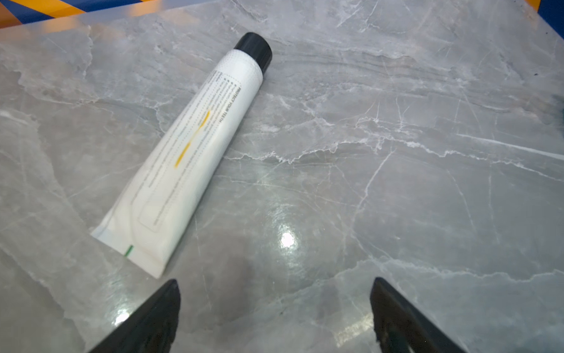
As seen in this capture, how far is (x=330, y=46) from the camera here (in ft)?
0.632

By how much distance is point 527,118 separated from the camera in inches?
7.51

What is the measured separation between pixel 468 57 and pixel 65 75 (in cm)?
35.4

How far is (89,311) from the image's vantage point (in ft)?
0.382

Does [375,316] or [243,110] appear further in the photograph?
[243,110]

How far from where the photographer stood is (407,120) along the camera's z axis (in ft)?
0.579

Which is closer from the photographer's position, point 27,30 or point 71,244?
point 71,244

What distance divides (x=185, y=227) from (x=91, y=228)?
5.6cm

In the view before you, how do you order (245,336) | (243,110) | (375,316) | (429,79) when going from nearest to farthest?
(375,316), (245,336), (243,110), (429,79)

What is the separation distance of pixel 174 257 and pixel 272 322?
0.222 ft

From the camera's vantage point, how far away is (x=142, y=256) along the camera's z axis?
4.99 inches

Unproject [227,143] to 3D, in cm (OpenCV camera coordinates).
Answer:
(-3.9, -2.2, 15.0)

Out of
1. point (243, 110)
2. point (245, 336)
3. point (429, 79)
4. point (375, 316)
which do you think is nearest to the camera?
point (375, 316)

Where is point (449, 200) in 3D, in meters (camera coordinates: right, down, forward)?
(0.122, 0.016, 0.159)

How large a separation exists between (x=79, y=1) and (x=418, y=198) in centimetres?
33.6

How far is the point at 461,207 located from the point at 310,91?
0.458 ft

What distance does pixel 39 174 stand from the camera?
13.4 cm

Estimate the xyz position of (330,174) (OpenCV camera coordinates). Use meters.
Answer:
(0.035, -0.002, 0.155)

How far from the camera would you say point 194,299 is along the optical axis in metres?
0.124

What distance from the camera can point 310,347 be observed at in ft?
0.404

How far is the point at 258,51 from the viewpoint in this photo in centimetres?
16.0

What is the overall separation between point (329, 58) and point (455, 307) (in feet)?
0.637

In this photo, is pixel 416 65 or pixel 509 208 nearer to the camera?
pixel 509 208
